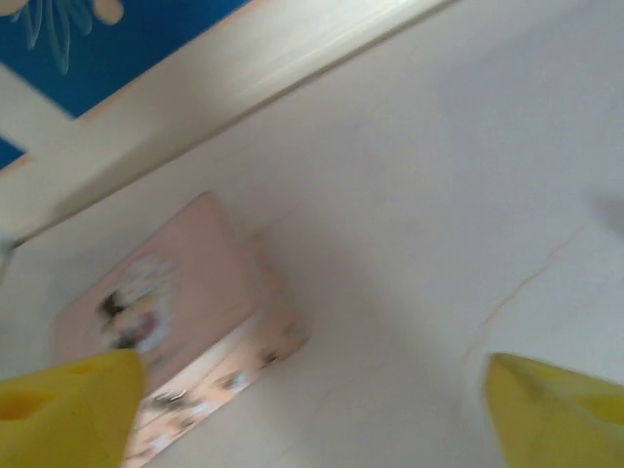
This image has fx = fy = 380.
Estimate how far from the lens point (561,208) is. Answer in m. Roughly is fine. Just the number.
0.31

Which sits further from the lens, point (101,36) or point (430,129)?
point (101,36)

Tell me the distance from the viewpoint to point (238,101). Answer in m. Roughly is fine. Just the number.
0.64

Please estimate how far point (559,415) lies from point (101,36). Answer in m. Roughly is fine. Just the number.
0.66

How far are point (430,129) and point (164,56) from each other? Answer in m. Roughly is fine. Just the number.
0.41

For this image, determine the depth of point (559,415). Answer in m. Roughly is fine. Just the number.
0.07

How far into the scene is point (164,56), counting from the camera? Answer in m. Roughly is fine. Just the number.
0.57

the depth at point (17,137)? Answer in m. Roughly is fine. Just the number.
0.66

